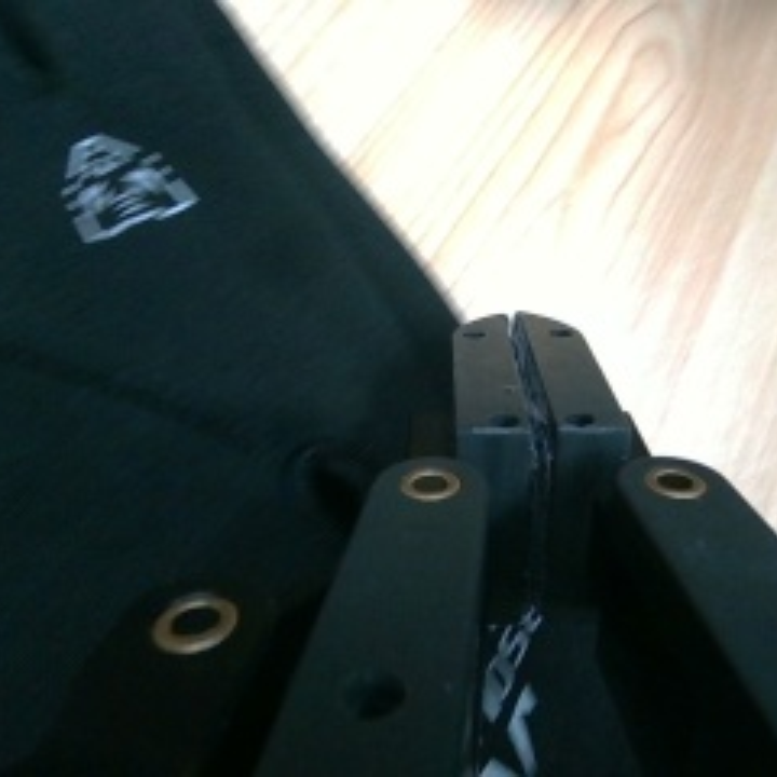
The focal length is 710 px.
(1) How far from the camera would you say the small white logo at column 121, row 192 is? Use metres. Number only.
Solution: 0.101
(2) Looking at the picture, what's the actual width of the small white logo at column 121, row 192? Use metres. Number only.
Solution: 0.014
